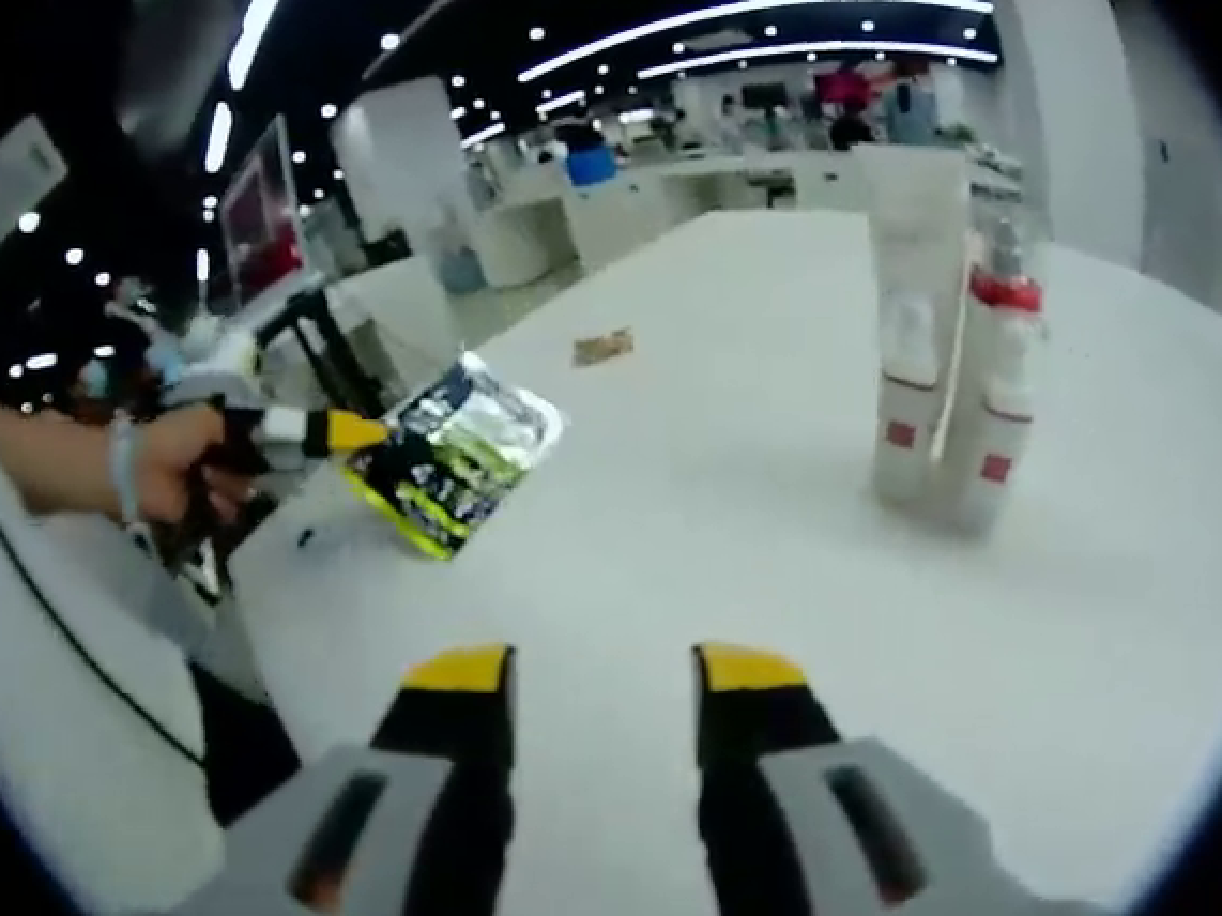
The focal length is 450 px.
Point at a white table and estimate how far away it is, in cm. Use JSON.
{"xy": [773, 561], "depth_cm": 22.0}
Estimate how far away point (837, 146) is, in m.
2.886
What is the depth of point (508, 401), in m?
0.373
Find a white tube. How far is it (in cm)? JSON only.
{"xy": [914, 326], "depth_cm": 15.7}
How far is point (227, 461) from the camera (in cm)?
24.1
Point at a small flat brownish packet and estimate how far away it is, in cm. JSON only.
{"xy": [604, 345], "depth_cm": 47.9}
